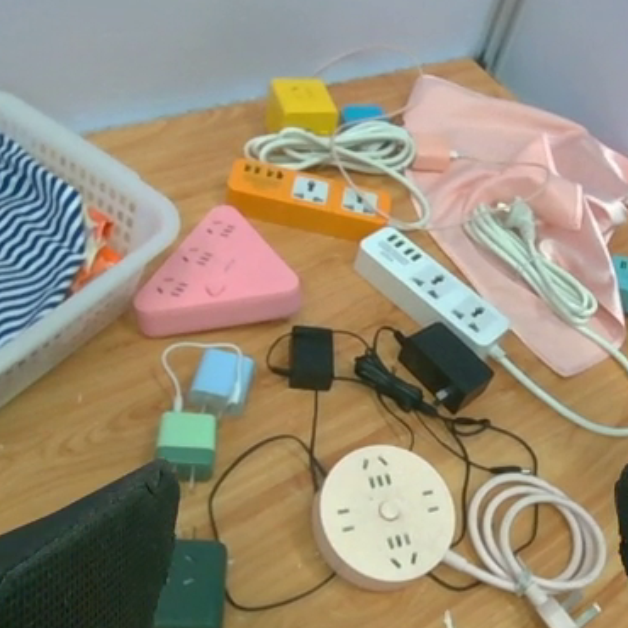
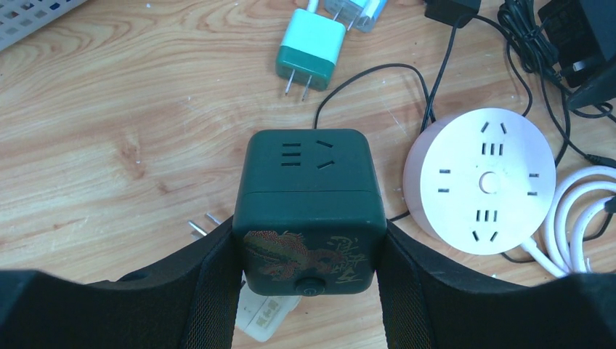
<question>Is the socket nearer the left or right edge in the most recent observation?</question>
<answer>right</answer>
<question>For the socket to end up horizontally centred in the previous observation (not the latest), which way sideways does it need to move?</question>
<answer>left</answer>
